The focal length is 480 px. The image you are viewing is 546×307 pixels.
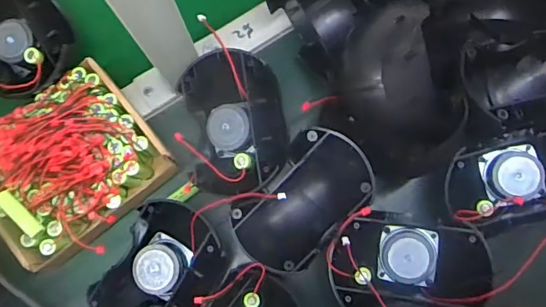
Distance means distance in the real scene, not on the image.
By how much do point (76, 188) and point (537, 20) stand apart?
0.466 m

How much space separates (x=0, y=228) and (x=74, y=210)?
0.217 ft

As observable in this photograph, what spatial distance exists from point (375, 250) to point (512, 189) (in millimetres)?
138

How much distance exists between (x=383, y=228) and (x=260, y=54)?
0.735ft

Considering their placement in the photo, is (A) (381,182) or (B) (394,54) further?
(A) (381,182)

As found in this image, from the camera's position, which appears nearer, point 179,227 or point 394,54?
point 394,54

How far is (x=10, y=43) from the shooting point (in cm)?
47.7

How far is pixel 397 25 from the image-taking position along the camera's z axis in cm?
40.1

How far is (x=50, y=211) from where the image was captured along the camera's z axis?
441mm

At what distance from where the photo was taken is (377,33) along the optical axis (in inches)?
16.16

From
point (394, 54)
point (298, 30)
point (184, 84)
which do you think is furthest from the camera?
point (298, 30)

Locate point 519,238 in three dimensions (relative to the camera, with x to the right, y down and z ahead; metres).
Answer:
(0.237, 0.081, 0.459)

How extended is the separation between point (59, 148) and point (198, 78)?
5.49 inches

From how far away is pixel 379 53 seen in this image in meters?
0.407

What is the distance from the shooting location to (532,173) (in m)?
0.438

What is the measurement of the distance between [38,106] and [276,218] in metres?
0.253

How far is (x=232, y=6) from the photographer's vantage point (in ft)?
2.014

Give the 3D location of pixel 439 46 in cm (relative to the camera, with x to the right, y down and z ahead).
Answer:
(17.6, -11.3, 50.6)

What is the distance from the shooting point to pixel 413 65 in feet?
1.373

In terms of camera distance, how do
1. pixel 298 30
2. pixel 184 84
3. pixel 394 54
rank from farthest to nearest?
pixel 298 30
pixel 184 84
pixel 394 54

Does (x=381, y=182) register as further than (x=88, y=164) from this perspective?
Yes

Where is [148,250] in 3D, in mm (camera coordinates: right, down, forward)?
(-113, 88, 435)

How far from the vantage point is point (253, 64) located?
43.1 centimetres
